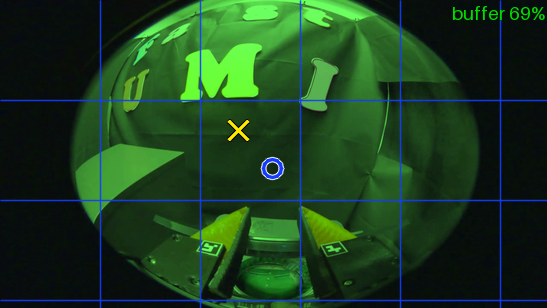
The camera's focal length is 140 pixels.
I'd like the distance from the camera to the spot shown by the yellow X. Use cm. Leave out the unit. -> 53.5
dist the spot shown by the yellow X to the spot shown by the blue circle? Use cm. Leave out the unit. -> 24.1
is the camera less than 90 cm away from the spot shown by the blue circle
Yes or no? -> Yes.
